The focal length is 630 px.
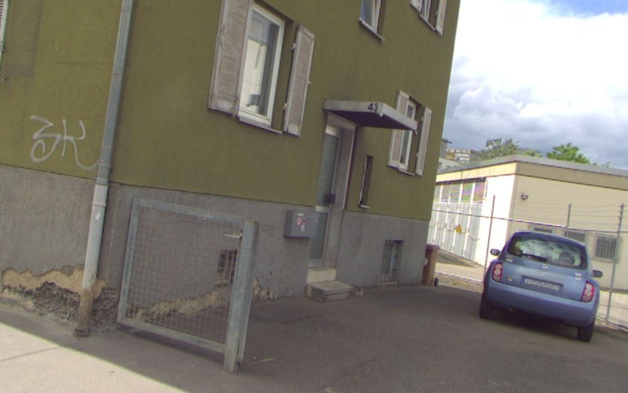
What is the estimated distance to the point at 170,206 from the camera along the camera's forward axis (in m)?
6.02

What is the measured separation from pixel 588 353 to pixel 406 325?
8.30ft

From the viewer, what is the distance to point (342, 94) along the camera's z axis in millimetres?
9183

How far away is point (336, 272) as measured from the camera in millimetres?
9786

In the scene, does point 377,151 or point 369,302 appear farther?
point 377,151

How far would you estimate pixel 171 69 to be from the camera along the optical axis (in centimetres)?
579

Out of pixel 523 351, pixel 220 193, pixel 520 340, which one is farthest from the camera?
pixel 520 340

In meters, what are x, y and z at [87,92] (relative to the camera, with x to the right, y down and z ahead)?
(-2.10, -0.93, 5.65)

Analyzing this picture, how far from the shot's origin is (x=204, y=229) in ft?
21.5

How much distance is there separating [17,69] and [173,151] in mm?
1841

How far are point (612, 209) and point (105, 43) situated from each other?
2191 centimetres

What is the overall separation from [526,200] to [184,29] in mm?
19702

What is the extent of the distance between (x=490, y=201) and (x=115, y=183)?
2255 cm

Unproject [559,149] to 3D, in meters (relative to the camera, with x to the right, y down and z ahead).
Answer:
(26.73, -4.93, 72.32)

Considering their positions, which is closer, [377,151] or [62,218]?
[62,218]

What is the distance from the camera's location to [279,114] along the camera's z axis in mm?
7760

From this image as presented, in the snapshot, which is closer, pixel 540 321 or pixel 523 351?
pixel 523 351

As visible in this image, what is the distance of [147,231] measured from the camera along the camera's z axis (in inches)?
225

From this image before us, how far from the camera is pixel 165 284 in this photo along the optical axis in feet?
19.7

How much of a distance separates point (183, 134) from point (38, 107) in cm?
145

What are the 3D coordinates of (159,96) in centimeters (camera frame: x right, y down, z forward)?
(-142, -89, 568)

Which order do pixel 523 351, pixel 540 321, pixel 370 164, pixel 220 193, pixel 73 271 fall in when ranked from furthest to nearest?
pixel 540 321, pixel 370 164, pixel 523 351, pixel 220 193, pixel 73 271

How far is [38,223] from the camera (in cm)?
585
